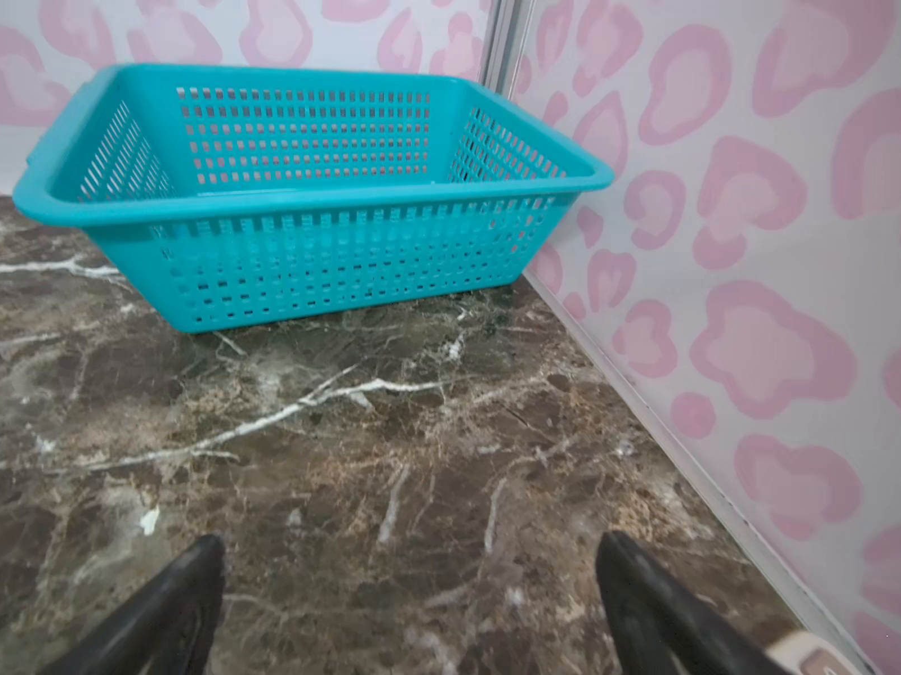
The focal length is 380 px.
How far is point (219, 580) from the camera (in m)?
0.092
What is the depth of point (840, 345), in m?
0.216
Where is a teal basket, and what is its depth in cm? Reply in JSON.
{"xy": [257, 151], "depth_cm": 38.5}
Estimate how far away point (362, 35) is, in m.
0.401
